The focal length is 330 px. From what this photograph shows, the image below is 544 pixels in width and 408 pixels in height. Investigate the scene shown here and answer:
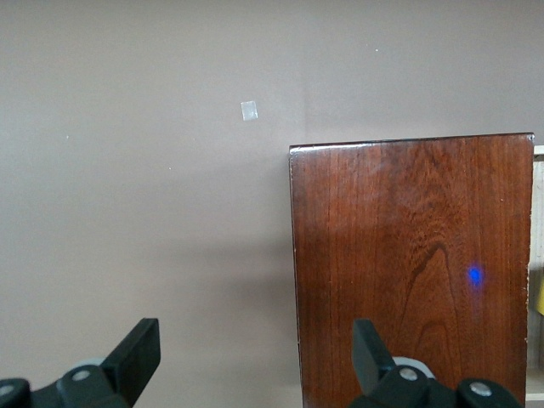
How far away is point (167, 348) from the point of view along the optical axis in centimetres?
60.0

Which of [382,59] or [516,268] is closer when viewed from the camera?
[516,268]

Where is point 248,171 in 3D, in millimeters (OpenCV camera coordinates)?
(-44, -62, 559)

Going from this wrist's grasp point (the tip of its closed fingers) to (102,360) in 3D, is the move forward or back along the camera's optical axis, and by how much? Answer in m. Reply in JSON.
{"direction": "back", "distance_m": 0.047}

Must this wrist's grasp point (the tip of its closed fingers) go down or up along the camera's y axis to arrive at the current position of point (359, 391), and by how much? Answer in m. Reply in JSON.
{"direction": "down", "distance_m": 0.149}

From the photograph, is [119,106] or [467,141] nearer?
[467,141]

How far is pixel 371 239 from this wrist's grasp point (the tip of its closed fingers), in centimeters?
22.3

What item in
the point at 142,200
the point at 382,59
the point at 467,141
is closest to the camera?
the point at 467,141

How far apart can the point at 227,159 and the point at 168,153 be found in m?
0.101

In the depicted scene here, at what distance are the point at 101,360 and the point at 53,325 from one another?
2.016 ft

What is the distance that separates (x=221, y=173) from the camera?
56.0 centimetres

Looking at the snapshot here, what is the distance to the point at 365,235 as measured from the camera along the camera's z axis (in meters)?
0.353

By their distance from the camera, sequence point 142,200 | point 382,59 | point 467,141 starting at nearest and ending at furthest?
point 467,141 → point 382,59 → point 142,200

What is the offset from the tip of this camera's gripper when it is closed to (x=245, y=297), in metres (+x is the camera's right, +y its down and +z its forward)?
(-0.042, 0.098, 0.421)

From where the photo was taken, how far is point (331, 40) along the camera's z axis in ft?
1.740

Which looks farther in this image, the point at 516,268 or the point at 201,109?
the point at 201,109

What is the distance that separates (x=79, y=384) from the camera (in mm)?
105

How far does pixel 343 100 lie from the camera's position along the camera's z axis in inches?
21.32

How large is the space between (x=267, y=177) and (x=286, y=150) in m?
0.056

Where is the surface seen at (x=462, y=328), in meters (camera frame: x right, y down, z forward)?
(0.210, 0.135, 0.365)

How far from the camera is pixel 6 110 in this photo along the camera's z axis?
0.557 m

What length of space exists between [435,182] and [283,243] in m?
0.288

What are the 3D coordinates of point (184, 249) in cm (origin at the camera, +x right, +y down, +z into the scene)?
(-15.8, 7.3, 57.8)

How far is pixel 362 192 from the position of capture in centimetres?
34.8

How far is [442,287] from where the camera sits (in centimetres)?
35.9

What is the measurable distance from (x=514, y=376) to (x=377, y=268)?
0.203 m

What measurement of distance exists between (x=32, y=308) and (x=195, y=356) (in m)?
0.312
